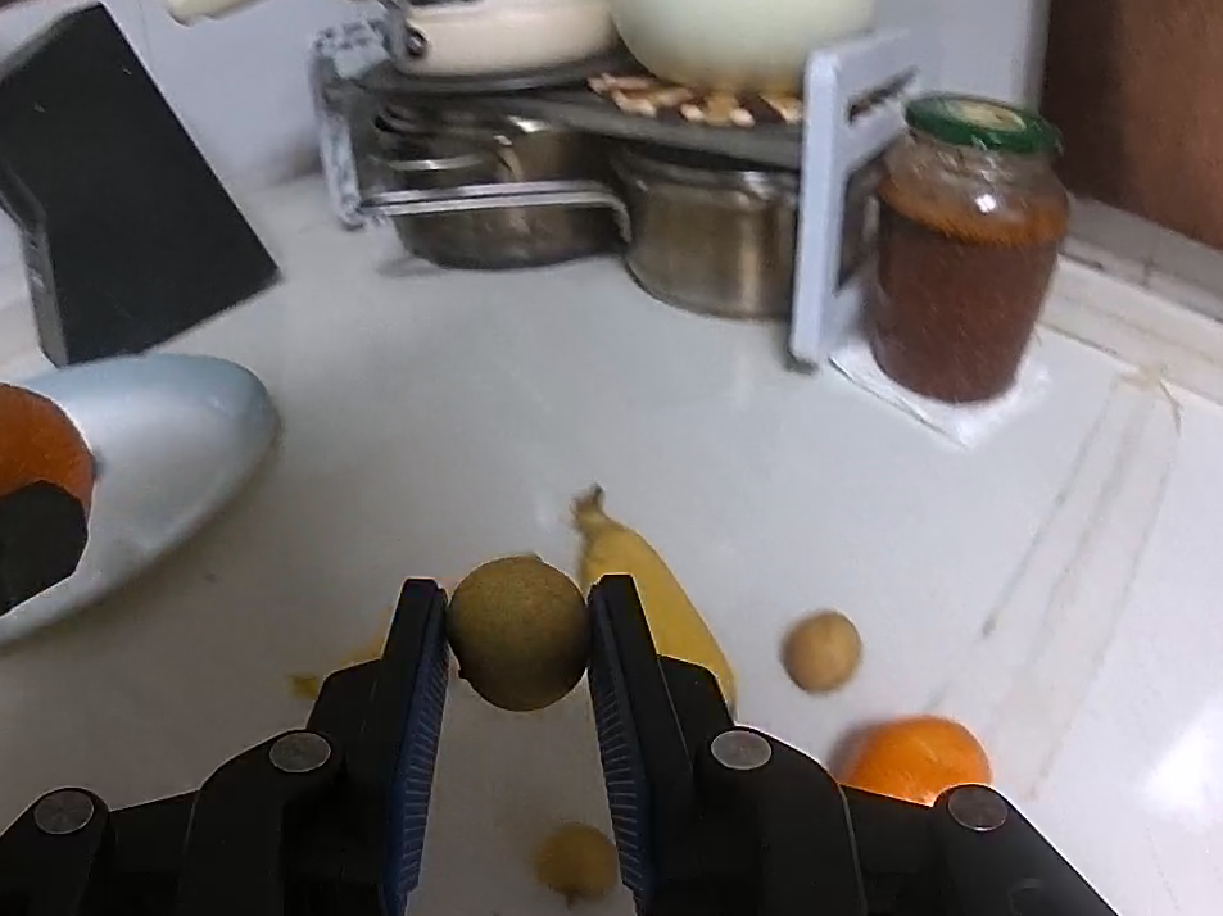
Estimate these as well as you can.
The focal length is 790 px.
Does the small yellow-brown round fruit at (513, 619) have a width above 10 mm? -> Yes
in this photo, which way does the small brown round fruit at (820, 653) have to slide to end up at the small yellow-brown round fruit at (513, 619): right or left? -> Left
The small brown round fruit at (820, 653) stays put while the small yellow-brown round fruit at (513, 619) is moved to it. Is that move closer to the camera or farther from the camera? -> Farther
